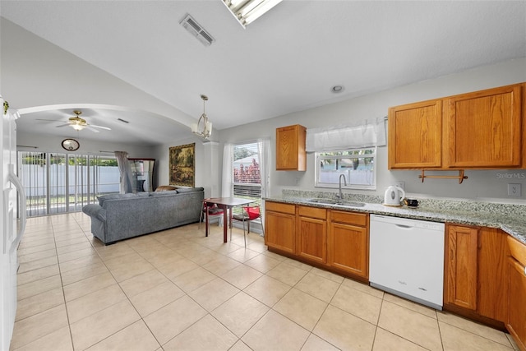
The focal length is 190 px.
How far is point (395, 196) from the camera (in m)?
2.256
